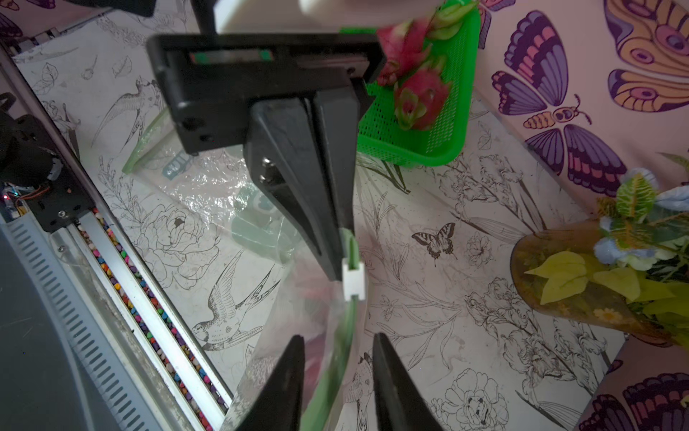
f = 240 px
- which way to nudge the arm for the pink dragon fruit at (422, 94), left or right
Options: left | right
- right
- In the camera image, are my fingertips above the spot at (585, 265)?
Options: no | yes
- no
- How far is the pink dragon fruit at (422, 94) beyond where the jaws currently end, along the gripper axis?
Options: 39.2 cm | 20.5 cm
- 39.2 cm
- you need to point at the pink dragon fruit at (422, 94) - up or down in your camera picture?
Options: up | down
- up
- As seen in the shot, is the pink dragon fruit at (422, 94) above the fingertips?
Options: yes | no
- yes
